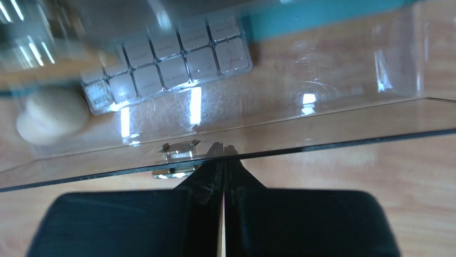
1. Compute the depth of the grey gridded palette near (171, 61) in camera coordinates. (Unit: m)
It's 0.178 m away.
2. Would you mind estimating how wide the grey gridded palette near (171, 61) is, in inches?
Maybe 1.7 in.
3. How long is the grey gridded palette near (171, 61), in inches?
Somewhere around 5.5 in.
